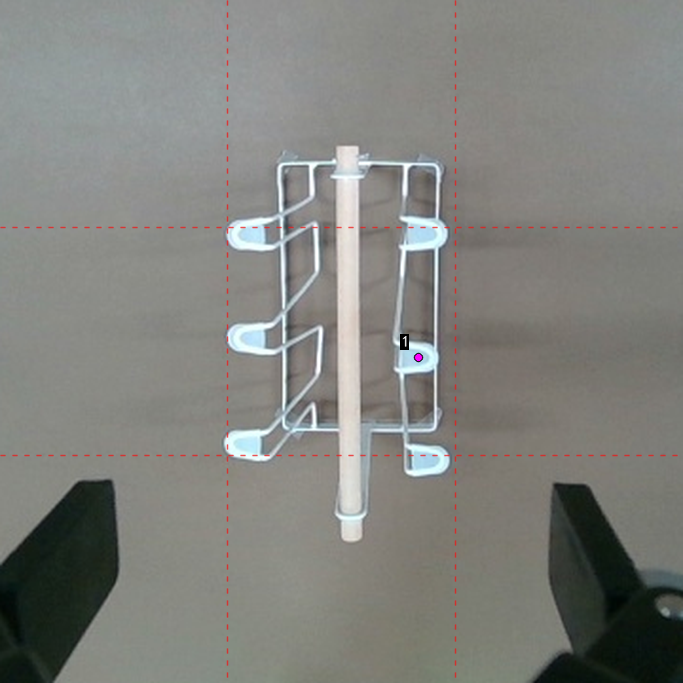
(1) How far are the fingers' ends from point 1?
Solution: roughly 30.4 centimetres
